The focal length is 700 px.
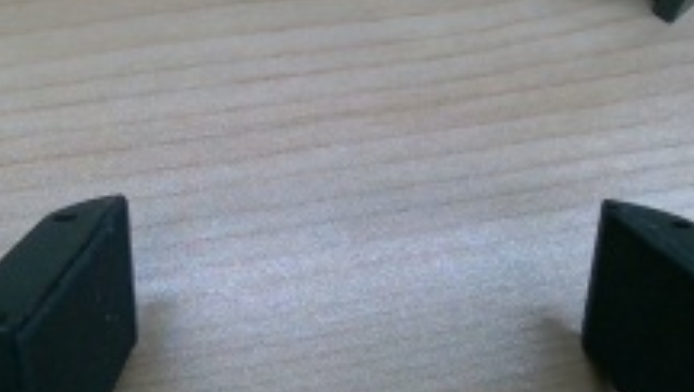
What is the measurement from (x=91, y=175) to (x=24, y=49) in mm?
33

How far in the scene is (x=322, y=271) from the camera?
11.3 centimetres

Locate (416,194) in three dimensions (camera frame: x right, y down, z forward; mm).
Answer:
(12, 0, 121)

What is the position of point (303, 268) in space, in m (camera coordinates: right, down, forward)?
(-0.007, 0.012, 0.113)

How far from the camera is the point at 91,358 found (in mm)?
75

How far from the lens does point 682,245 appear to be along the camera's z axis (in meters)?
0.081

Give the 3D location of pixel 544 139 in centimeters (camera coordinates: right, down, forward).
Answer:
(3.5, -1.0, 12.9)

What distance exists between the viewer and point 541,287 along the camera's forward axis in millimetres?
114

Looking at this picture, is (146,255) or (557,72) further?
(557,72)

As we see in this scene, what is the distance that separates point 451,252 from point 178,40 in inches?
2.62

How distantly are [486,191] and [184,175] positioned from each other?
52 millimetres

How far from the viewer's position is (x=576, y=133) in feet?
0.427

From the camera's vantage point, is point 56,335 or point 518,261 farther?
point 518,261

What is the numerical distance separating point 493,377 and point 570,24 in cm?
7.5

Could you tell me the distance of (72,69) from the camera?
0.425 ft

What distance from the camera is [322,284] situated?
0.368 ft

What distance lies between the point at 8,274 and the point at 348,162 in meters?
0.067

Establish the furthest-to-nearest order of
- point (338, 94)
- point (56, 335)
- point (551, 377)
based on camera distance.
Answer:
point (338, 94), point (551, 377), point (56, 335)

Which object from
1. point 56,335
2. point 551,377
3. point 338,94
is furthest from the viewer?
point 338,94

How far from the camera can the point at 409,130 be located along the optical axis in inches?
5.04

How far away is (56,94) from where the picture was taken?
0.126 m

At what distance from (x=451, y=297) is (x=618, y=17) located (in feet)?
0.238

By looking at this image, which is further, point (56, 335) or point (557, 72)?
point (557, 72)
